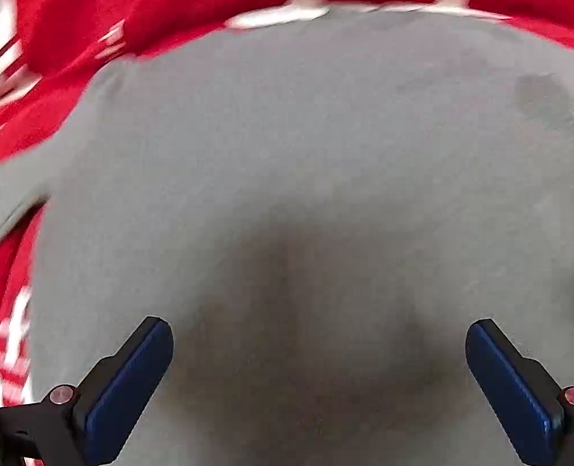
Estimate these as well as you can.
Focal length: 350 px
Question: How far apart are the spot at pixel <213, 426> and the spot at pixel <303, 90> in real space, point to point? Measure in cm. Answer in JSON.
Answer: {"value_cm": 20.7}

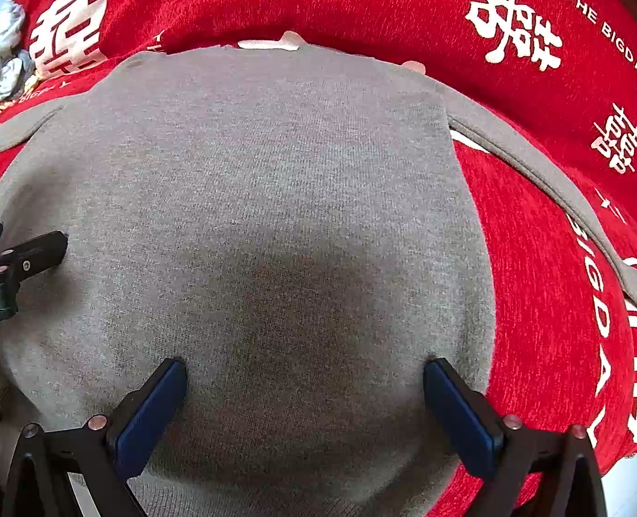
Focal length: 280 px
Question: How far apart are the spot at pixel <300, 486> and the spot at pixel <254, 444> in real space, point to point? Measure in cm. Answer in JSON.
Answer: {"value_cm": 3.1}

